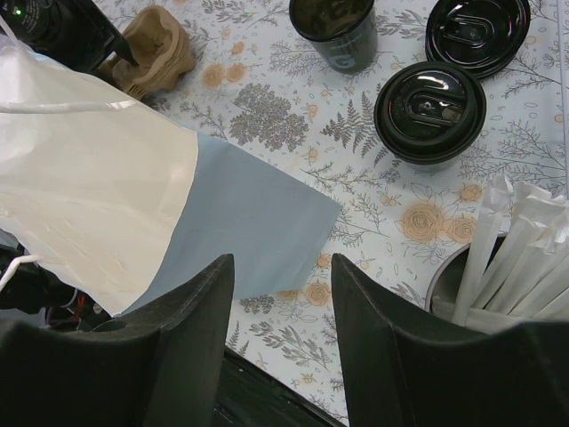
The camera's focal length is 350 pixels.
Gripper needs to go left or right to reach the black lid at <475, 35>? Aligning the TCP with the black lid at <475, 35> requires a shift to the right.
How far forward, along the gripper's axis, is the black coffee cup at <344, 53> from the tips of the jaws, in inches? The axial distance from the jaws to the black coffee cup at <344, 53> is 11.6 inches.
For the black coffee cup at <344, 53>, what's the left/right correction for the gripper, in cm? For the fingers to line up with the black coffee cup at <344, 53>, the hand should shift 6.4 centimetres right.
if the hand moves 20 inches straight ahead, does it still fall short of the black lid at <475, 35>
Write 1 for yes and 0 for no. 0
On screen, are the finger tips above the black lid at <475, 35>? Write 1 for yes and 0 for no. 0.
